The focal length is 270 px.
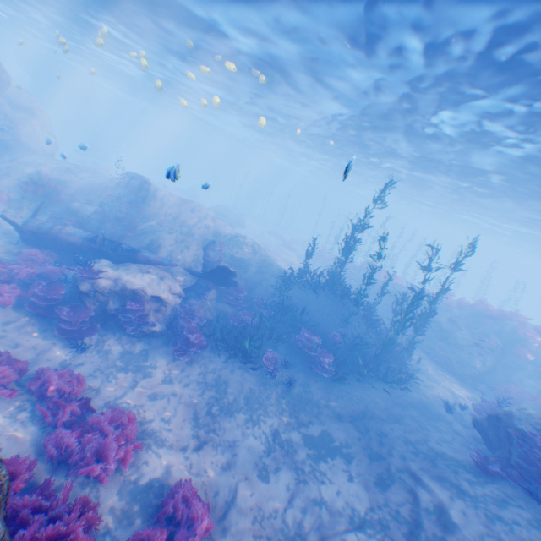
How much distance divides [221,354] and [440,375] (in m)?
12.9

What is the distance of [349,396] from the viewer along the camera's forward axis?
36.0 feet

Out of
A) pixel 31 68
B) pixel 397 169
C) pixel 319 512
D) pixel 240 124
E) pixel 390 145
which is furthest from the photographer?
pixel 31 68

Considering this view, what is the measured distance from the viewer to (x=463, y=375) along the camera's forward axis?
53.6 ft

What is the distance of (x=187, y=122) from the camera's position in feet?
190

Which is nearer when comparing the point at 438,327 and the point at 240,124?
the point at 438,327

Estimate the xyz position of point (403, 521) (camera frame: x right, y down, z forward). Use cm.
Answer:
(323, 611, 657)

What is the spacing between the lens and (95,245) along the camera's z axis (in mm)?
13203

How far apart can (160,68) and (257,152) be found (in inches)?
1508

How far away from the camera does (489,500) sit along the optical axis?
6797 millimetres

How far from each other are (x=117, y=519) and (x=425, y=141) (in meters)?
22.7

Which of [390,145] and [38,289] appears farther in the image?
[390,145]

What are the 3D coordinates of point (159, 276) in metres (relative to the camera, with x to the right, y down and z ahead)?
(-5.33, 0.30, 12.96)

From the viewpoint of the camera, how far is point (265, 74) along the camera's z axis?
690 inches

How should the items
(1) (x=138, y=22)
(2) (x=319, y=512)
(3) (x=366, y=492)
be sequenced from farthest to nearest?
(1) (x=138, y=22) > (3) (x=366, y=492) > (2) (x=319, y=512)

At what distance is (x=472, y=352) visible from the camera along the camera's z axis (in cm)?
1684

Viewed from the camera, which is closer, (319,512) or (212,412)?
(319,512)

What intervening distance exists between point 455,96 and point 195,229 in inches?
620

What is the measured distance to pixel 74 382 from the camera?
27.4ft

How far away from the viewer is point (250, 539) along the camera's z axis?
605 cm

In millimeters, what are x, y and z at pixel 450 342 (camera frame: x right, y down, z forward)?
(11936, 4780, 17891)

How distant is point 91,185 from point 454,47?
2285cm

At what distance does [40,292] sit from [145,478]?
25.4ft
